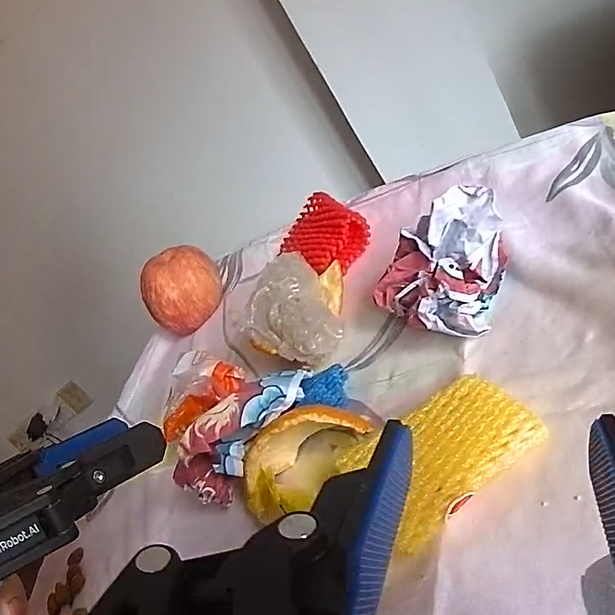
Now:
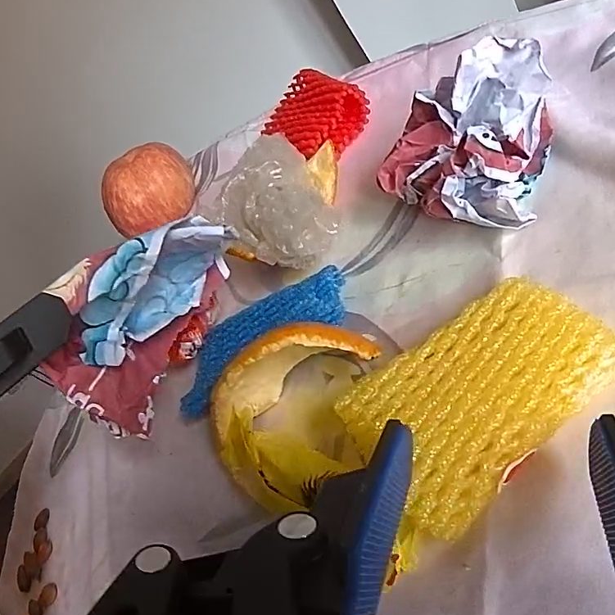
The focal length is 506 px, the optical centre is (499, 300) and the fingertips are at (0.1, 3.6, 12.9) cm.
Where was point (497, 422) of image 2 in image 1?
[446, 472]
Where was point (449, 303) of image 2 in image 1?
[425, 392]
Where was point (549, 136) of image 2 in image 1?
[504, 262]
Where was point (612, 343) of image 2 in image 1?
[531, 420]
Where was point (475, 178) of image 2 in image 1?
[443, 299]
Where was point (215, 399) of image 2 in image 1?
[247, 458]
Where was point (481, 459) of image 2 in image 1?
[434, 497]
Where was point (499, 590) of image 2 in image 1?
[446, 593]
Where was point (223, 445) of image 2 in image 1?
[250, 494]
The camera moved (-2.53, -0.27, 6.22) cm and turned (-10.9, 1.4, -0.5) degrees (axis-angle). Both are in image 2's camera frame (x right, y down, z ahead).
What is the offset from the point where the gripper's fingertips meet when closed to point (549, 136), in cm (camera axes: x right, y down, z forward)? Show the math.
Match in image 1: (504, 262)
Lens distortion: small
With the camera's turn undone = (504, 262) rotated by (10.9, -1.4, 0.5) degrees = (492, 163)
Parallax in x = 492 - 549 = -57 px
Pixels from centre = 492 - 499 = -7 px
Depth = (focal length × move right - pixels from centre × move ahead) / parallax = (506 × (-2.53) - (-7) × 6.22) / (-57) = (-1280.18 - (-43.54)) / (-57) = -1236.64 / (-57) = 21.7 cm
Right of the camera ≈ 2.2 cm
Down from the camera ≈ -7.4 cm
From the fingertips = (right, down, depth) - fingertips = (2.2, -7.4, 21.7) - (0.1, 3.6, 12.9) = (2.1, -11.0, 8.8) cm
Is that point where the fingertips would close? no
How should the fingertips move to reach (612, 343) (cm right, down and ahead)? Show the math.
Match in image 1: (531, 420)
Lens distortion: small
With the camera's turn undone = (531, 420) rotated by (10.9, -1.4, 0.5) degrees = (517, 322)
Parallax in x = 517 - 612 = -95 px
Pixels from centre = 517 - 499 = 18 px
Depth = (focal length × move right - pixels from centre × move ahead) / parallax = (506 × (-2.53) - 18 × 6.22) / (-95) = (-1280.18 - 111.96) / (-95) = -1392.14 / (-95) = 14.7 cm
Right of the camera = (x - centre x) × depth / focal length = (612 - 499) × 14.7 / 506 = 3.3 cm
Down from the camera = (y - centre y) × depth / focal length = (343 - 300) × 14.7 / 506 = 1.2 cm
From the fingertips = (right, down, depth) - fingertips = (3.3, 1.2, 14.7) - (0.1, 3.6, 12.9) = (3.2, -2.4, 1.8) cm
Is that point where the fingertips would close? no
